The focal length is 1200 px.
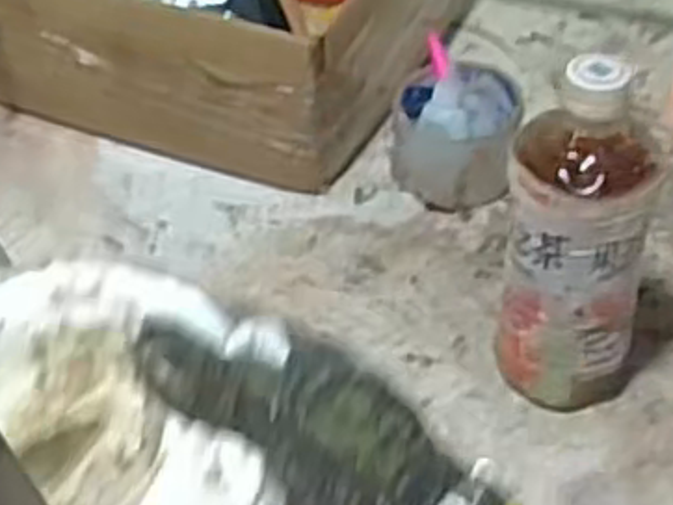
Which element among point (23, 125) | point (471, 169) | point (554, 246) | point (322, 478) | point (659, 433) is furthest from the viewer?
point (23, 125)

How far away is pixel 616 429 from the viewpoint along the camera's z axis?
647 millimetres

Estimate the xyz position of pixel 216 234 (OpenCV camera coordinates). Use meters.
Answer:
(-0.076, -0.011, 0.771)

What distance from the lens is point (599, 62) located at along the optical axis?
0.544 metres

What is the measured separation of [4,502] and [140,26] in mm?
480

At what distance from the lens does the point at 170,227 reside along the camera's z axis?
77.6cm

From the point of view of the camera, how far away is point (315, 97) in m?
0.735

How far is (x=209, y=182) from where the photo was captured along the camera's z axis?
80.5 cm

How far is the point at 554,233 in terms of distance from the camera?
566mm

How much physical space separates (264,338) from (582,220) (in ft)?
0.663

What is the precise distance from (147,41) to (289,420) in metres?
0.461

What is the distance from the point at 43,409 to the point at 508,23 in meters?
0.641

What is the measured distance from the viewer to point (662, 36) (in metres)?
0.931

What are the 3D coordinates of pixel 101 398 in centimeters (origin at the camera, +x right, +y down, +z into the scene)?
(-7.5, 4.7, 39.3)

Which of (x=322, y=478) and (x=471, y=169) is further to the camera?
(x=471, y=169)

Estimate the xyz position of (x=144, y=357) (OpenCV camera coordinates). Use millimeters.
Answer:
(-63, 34, 402)

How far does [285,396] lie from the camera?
1.250 feet

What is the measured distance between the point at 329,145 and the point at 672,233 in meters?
0.231

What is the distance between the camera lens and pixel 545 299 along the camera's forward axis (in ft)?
1.969

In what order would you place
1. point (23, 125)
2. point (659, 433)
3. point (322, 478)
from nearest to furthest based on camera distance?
point (322, 478)
point (659, 433)
point (23, 125)

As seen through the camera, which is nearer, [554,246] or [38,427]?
[38,427]

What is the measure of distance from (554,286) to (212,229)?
10.42 inches

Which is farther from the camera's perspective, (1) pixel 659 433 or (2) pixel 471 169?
(2) pixel 471 169
